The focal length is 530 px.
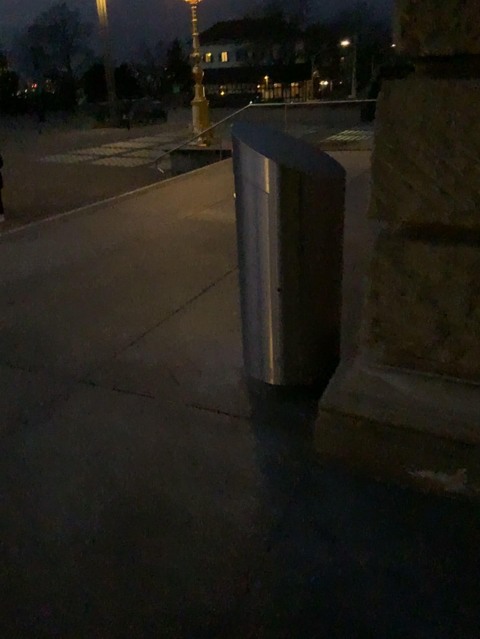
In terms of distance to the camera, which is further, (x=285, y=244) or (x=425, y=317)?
(x=285, y=244)

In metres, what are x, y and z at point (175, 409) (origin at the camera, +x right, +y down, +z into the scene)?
(-0.31, 0.47, 2.56)

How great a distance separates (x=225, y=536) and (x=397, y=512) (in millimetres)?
626

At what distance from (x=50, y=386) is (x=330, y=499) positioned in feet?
5.24

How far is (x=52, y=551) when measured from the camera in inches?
71.2

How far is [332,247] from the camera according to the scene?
2377mm

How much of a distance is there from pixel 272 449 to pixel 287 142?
4.37 feet

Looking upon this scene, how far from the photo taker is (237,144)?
7.56 ft

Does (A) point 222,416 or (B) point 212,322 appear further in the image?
(B) point 212,322

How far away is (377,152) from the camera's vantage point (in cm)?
177

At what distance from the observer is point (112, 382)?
2824 mm

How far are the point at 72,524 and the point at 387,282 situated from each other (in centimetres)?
144

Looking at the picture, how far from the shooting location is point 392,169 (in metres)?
1.76

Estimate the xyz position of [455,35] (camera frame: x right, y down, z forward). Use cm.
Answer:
(63, -81, 154)

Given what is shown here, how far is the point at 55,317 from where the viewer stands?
3629 millimetres

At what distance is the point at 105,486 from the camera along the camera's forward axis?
6.86 ft

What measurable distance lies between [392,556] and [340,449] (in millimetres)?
478

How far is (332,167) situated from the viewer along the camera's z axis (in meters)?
2.31

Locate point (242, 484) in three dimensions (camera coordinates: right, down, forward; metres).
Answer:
(0.01, 0.67, 2.08)

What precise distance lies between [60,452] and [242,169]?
1.45 meters

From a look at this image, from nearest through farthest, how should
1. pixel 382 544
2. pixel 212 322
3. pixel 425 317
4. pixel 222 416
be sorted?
pixel 382 544
pixel 425 317
pixel 222 416
pixel 212 322

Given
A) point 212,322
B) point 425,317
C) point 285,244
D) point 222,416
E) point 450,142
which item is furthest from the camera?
point 212,322

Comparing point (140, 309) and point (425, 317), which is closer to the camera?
point (425, 317)
